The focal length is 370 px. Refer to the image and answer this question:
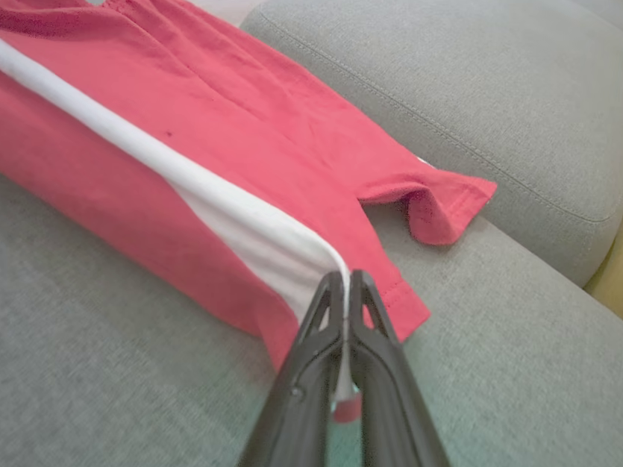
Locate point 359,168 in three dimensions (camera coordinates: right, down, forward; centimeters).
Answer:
(2.9, -3.8, 21.7)

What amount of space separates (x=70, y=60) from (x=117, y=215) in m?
0.114

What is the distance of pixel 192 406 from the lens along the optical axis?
0.128 metres

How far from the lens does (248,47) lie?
0.853 ft

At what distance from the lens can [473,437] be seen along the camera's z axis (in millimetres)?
141

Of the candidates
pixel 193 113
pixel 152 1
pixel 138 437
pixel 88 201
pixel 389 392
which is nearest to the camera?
pixel 389 392

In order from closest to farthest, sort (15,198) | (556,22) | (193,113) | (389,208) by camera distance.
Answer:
(15,198), (193,113), (389,208), (556,22)

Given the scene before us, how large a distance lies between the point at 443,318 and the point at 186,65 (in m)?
0.210

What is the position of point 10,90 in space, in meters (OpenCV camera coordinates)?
(-0.126, -0.060, 0.164)

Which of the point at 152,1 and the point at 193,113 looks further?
the point at 152,1

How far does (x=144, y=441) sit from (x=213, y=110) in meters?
0.158

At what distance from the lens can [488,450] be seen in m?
0.138

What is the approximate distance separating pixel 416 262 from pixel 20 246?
0.598ft

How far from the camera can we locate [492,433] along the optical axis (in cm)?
14.4

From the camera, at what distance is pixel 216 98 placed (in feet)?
0.710

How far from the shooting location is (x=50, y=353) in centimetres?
13.1

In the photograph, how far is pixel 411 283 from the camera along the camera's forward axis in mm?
189

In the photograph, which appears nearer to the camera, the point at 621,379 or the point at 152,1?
the point at 621,379

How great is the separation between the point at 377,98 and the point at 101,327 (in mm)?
381

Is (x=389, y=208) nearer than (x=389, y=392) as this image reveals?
No

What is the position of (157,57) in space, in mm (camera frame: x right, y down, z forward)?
(-89, -102, 226)

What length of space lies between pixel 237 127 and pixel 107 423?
0.477 ft

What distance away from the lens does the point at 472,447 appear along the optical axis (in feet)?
0.452
